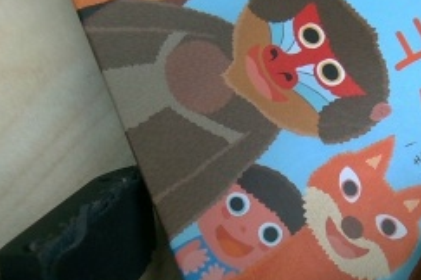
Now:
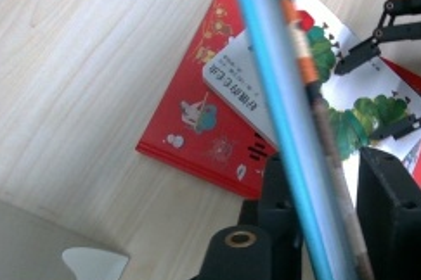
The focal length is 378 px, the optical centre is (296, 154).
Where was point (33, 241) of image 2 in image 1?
out of view
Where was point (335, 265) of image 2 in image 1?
moved
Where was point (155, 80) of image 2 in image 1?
out of view
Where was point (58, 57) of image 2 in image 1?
out of view
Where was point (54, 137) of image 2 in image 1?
out of view
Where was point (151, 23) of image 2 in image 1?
out of view
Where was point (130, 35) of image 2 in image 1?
out of view
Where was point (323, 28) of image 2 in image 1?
out of view
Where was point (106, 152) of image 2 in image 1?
out of view
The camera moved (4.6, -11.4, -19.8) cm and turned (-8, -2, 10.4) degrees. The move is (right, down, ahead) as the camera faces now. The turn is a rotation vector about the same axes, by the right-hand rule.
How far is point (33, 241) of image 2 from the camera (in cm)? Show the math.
Same point in image 1: out of view, so can't triangulate
Estimated depth ~ 21.9 cm
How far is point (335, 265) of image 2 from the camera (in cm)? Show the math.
Same point in image 1: it moved, so can't triangulate
Estimated depth ~ 7.2 cm
